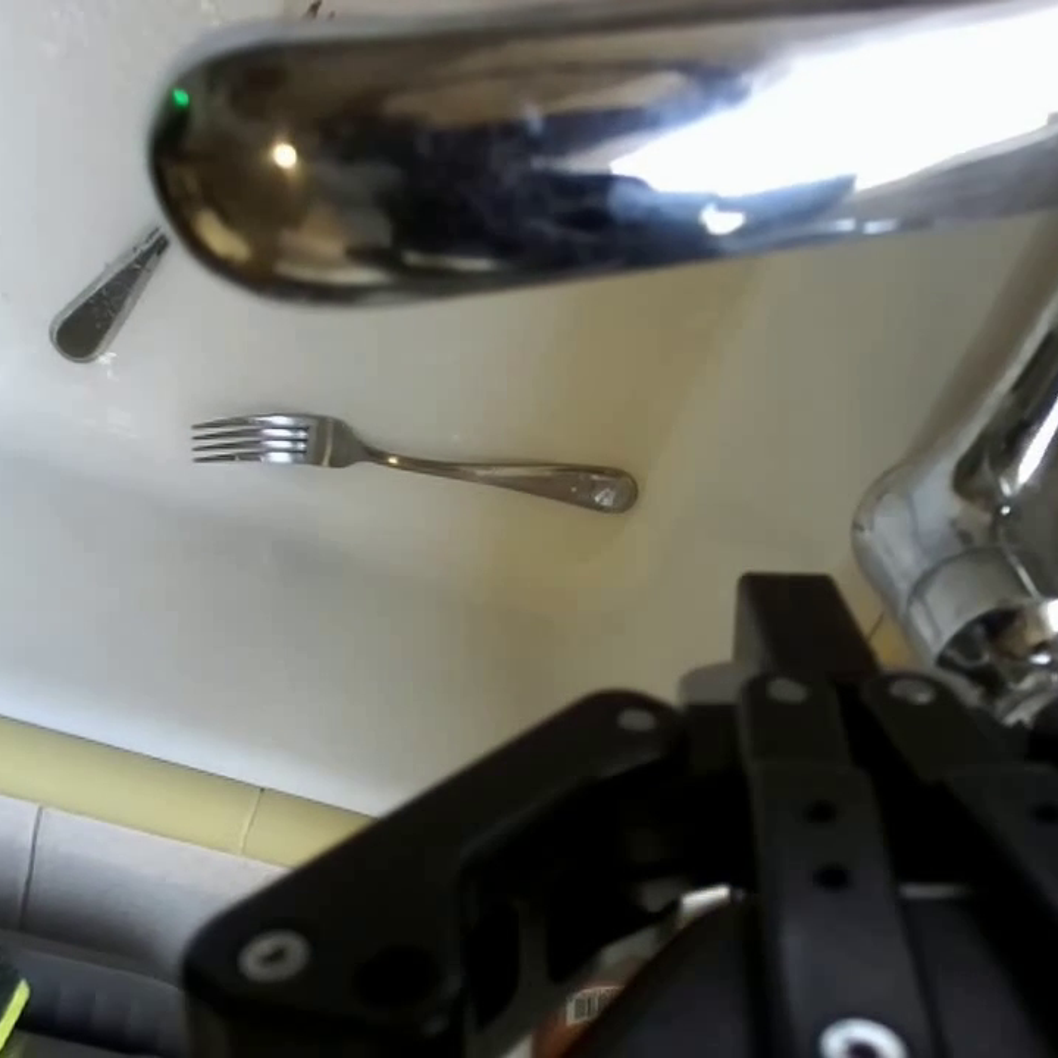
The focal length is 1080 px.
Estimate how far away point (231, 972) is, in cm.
8.4
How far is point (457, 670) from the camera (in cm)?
51.2
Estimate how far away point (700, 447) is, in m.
0.526
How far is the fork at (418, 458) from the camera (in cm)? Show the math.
Real size ≈ 21.8 cm
Edge pixels: (191, 430), (636, 485)
Apparent size = √((636 - 191)² + (485 - 430)²) = 448 px
Depth = focal length × real size / apparent size = 1080 × 21.8 / 448 = 52.6 cm
